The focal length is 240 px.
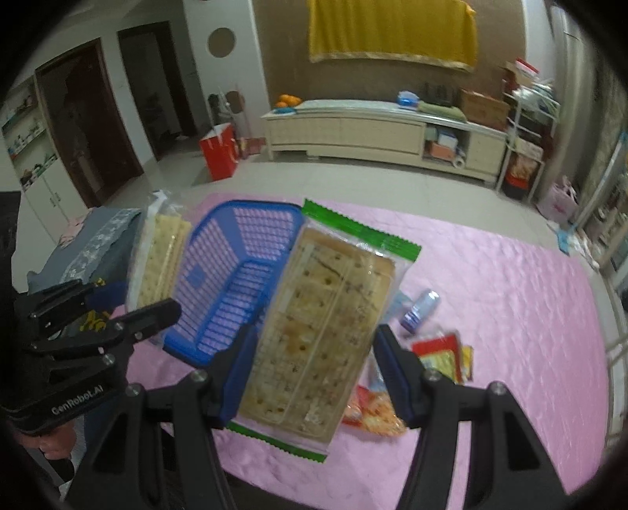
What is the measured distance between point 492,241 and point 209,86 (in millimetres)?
2322

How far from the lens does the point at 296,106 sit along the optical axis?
1396 millimetres

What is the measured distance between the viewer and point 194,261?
34.9 centimetres

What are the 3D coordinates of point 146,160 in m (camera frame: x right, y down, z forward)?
(-2.046, -1.280, 2.181)

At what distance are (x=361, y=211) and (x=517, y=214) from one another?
1.33 m

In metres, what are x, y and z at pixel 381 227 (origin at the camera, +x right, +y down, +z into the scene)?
(0.135, -0.078, 0.471)

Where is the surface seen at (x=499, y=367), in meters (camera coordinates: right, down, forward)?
(0.276, 0.152, 0.257)

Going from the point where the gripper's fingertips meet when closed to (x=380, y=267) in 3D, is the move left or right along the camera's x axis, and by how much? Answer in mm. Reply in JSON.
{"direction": "right", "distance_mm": 29}

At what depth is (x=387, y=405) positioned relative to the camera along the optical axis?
248 millimetres

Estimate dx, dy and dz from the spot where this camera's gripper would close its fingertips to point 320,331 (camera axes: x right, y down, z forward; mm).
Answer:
(1, -8, -27)

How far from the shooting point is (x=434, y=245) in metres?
0.43

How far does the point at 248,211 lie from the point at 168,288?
26.5 centimetres

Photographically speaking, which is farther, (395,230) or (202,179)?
(202,179)

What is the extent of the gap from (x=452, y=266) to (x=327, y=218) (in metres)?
0.37

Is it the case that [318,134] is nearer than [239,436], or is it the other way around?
[239,436]

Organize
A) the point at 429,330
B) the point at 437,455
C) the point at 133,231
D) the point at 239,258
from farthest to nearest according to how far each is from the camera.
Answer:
1. the point at 133,231
2. the point at 239,258
3. the point at 429,330
4. the point at 437,455

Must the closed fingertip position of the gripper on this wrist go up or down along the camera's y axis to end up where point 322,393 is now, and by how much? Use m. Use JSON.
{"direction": "down", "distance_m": 0.020}

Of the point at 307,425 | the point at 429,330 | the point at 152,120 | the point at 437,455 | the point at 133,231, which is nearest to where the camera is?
the point at 437,455

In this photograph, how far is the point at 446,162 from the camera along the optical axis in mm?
1318

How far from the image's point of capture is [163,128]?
2.89m

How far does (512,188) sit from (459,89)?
766mm

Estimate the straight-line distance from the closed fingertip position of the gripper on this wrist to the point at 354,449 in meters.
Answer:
0.22

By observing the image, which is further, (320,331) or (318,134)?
(318,134)

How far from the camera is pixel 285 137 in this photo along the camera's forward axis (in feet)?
5.03

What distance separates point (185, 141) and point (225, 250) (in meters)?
3.25

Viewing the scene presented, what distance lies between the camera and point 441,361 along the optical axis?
27.1 centimetres

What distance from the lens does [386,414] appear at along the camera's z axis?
0.24 meters
